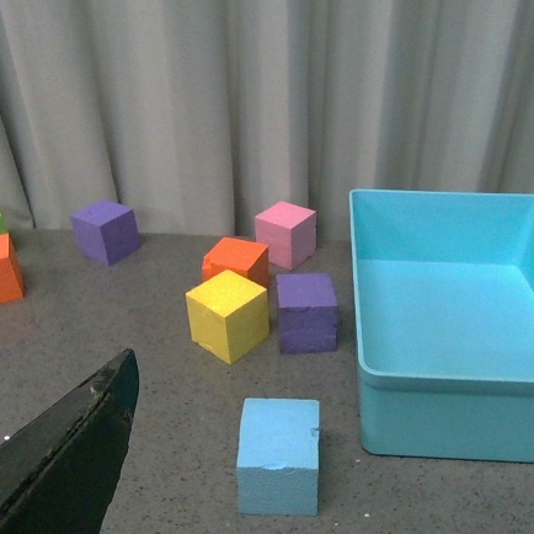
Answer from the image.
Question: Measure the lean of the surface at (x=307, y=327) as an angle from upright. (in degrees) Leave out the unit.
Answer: 0

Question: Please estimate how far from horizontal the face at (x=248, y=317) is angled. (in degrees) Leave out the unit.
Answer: 89

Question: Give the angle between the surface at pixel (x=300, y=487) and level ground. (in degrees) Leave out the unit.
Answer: 89

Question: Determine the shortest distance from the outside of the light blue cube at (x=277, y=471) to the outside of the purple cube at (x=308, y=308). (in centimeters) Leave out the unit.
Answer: 11.0

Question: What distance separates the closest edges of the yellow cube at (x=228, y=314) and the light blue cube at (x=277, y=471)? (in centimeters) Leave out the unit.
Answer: 10.0

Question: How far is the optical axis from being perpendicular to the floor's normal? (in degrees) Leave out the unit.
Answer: 32

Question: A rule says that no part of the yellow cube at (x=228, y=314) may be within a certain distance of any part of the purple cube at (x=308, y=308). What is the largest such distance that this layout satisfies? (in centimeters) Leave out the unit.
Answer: 1.1

